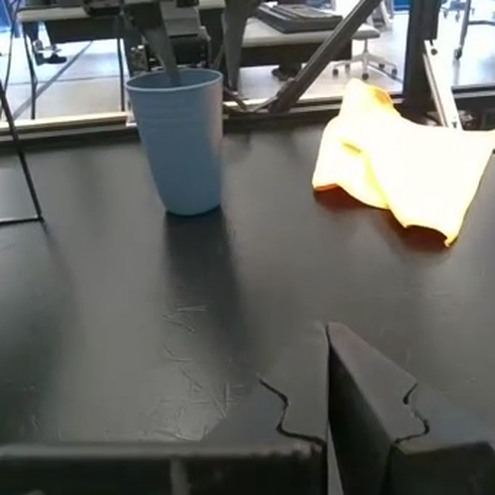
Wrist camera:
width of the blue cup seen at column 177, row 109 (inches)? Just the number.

2.8

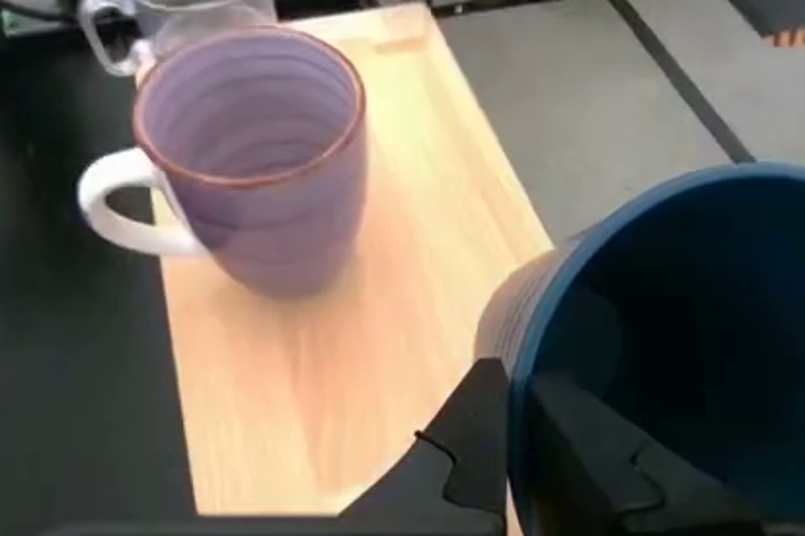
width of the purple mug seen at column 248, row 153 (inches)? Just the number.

3.6

